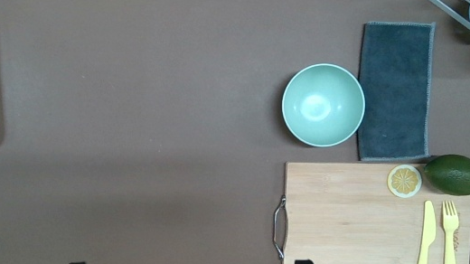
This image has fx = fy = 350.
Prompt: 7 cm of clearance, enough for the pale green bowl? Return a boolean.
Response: false

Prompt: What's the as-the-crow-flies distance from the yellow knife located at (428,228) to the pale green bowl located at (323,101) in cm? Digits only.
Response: 29.2

